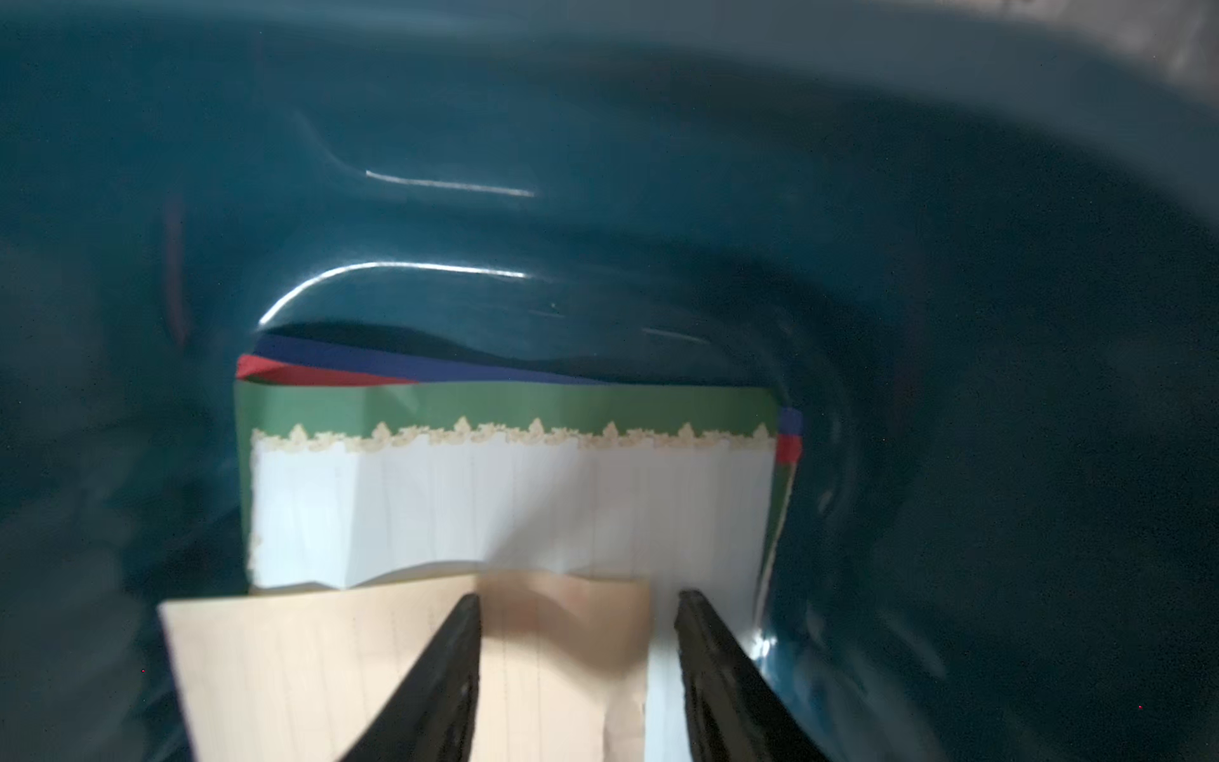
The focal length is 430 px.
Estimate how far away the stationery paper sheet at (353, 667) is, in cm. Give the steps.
Physical span ≈ 11.2 cm
Endpoints: (173, 667), (643, 667)
Apparent span = 643 - 173 = 470 px
Distance = focal length · physical span / apparent span = 430 · 11.2 / 470 = 10.2 cm
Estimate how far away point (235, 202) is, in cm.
7.9
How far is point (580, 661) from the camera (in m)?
0.099
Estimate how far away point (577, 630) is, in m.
0.098
